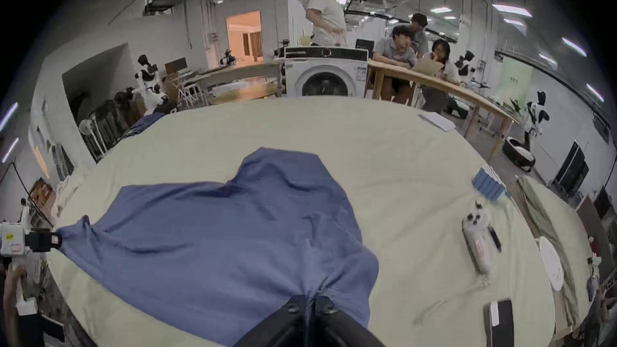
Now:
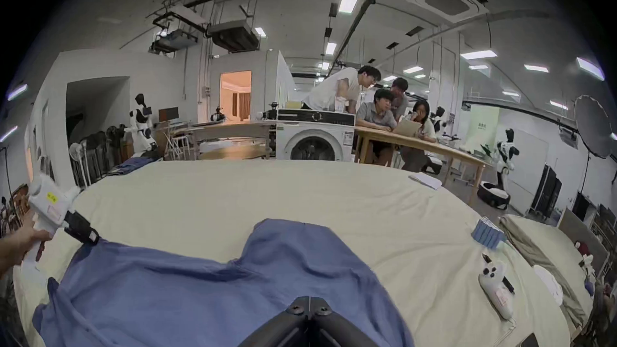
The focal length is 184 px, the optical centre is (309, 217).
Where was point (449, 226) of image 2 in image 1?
[447, 167]
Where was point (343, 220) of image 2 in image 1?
[334, 150]
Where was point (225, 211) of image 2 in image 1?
[230, 148]
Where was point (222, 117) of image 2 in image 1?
[232, 59]
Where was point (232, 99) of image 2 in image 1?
[242, 39]
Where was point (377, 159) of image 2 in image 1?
[396, 95]
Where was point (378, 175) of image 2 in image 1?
[383, 112]
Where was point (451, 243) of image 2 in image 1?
[442, 183]
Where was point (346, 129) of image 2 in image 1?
[358, 65]
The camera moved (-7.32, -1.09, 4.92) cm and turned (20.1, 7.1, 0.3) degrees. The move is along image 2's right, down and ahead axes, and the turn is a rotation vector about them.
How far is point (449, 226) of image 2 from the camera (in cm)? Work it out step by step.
Same point in image 1: (447, 167)
Lens distortion: too large to triangulate
Depth ~ 43.4 cm
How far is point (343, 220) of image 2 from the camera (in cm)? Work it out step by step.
Same point in image 1: (334, 150)
Lens distortion: small
With the camera's turn undone = (334, 150) rotated by (-20.1, -7.1, -0.3) degrees = (310, 218)
Disparity in x = 310 - 343 = -33 px
Pixels from centre = 310 - 309 = 1 px
Depth = (focal length * move right - pixels from centre * move ahead) / disparity = (184 * (-7.32) - 1 * 4.92) / (-33) = (-1346.88 - 4.92) / (-33) = -1351.8 / (-33) = 41.0 cm
